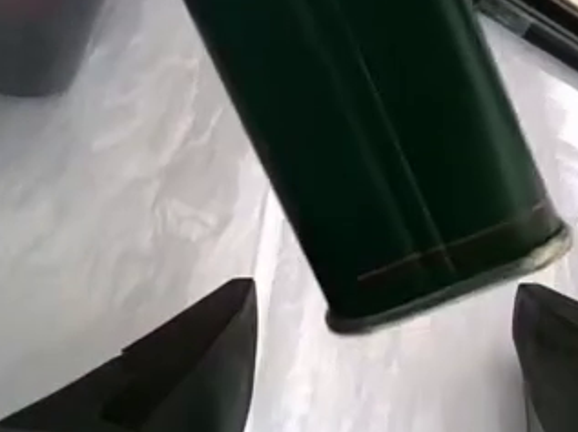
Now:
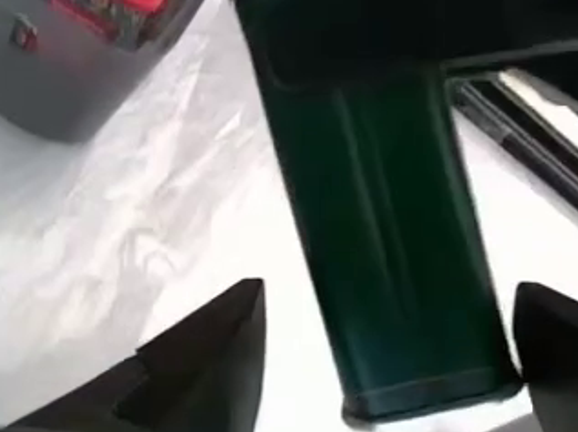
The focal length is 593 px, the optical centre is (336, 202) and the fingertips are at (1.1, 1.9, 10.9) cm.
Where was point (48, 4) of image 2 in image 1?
out of view
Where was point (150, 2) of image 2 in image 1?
out of view
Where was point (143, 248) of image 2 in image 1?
[166, 211]
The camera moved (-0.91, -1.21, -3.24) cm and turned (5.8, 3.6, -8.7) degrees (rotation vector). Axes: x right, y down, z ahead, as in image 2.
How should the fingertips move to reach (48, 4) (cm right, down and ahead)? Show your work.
Same point in image 1: out of view, so can't triangulate
Estimated depth ≈ 23.0 cm
Right of the camera ≈ -11.3 cm
Down from the camera ≈ -7.8 cm
From the fingertips = (right, down, depth) - fingertips = (-11.3, -7.8, 23.0) - (1.1, 1.9, 10.9) = (-12.4, -9.7, 12.1) cm
Is that point where the fingertips would close? no
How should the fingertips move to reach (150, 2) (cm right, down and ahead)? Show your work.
Same point in image 1: out of view, so can't triangulate
Estimated depth ≈ 24.7 cm
Right of the camera = (x - centre x) * depth / focal length = (150 - 336) * 24.7 / 593 = -7.7 cm
Down from the camera = (y - centre y) * depth / focal length = (2 - 202) * 24.7 / 593 = -8.3 cm
From the fingertips = (right, down, depth) - fingertips = (-7.7, -8.3, 24.7) - (1.1, 1.9, 10.9) = (-8.8, -10.2, 13.8) cm
Is that point where the fingertips would close? no
